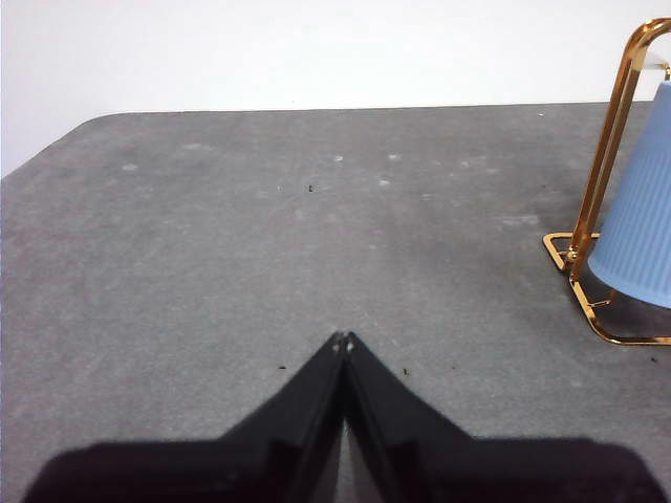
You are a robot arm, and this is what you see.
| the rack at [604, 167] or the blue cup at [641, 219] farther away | the rack |
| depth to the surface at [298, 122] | 67 cm |
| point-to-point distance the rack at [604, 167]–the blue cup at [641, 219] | 6 cm |
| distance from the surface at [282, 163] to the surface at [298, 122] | 15 cm |
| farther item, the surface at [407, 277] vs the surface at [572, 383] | the surface at [407, 277] |
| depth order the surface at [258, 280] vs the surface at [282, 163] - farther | the surface at [282, 163] |
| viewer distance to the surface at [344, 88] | 70 cm |
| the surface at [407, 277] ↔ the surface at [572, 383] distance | 13 cm |
